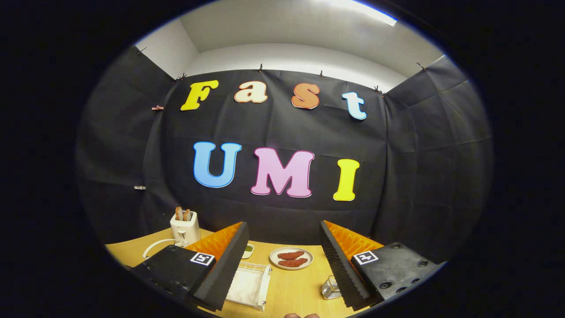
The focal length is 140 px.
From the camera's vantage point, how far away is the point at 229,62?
0.980 metres

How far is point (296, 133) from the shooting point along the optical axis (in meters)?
0.865

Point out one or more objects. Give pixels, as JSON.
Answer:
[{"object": "white wire dish rack", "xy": [254, 267]}, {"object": "small metal wire basket", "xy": [329, 287]}, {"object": "wooden table", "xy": [295, 286]}]

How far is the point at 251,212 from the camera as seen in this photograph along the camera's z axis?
0.780 metres

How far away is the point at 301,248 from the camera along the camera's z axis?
26.32 inches

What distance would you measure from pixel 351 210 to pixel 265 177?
603mm

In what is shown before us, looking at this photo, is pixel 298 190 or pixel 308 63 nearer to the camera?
pixel 298 190

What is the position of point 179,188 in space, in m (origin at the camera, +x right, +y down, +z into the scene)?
(-0.705, 0.180, 0.754)

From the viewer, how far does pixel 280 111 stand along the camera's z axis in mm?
874

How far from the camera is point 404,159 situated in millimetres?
743

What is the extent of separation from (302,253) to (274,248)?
0.521 feet

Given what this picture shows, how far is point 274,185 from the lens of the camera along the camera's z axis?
0.812 metres

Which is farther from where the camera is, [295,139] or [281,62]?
[281,62]

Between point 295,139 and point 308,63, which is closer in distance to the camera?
point 295,139

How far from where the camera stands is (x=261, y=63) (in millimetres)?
987

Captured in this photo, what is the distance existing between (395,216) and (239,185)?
1.047m

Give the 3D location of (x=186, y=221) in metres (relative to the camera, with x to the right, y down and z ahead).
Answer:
(-0.460, 0.299, 0.494)

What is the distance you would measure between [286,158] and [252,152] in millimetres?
200
